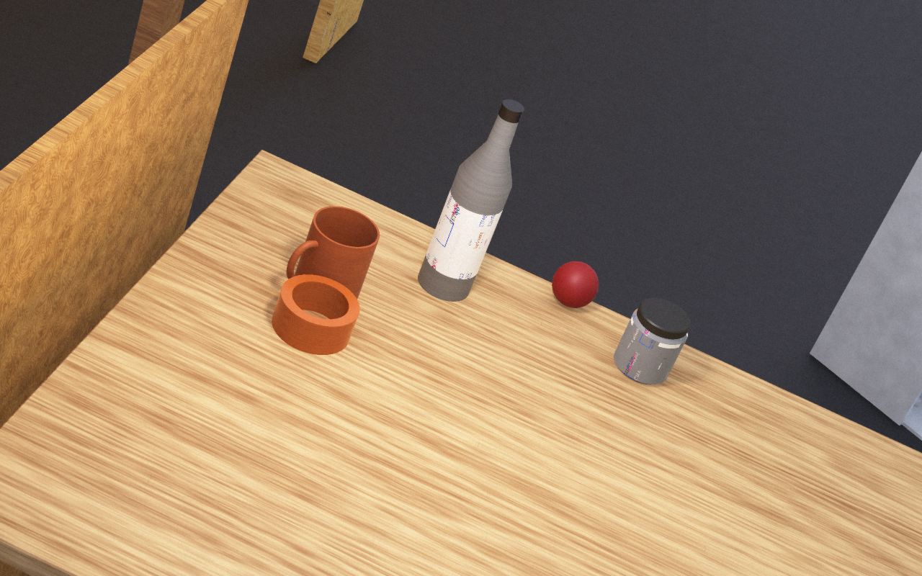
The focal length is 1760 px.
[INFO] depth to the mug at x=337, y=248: 2.3 meters
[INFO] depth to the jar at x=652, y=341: 2.4 meters
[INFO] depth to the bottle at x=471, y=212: 2.3 meters
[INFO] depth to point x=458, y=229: 2.4 meters
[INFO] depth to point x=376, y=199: 4.1 meters
